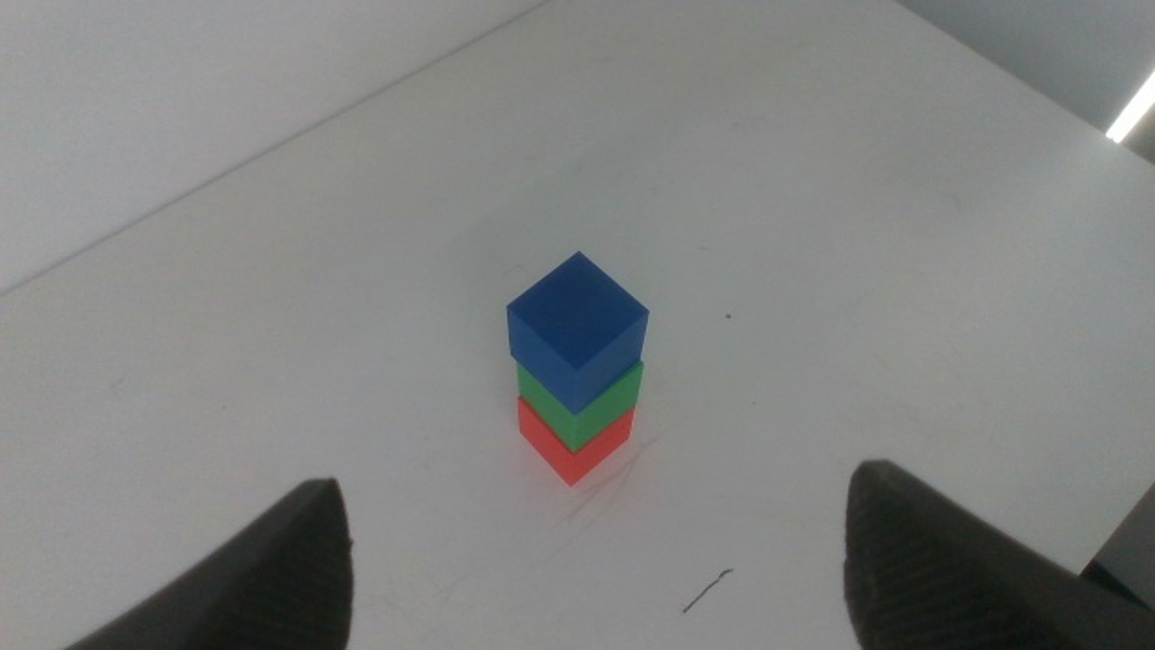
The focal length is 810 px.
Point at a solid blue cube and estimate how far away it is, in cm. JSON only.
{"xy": [574, 316], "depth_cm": 39.6}
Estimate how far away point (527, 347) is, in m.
0.410
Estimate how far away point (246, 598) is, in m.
0.086
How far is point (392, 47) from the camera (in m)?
0.665
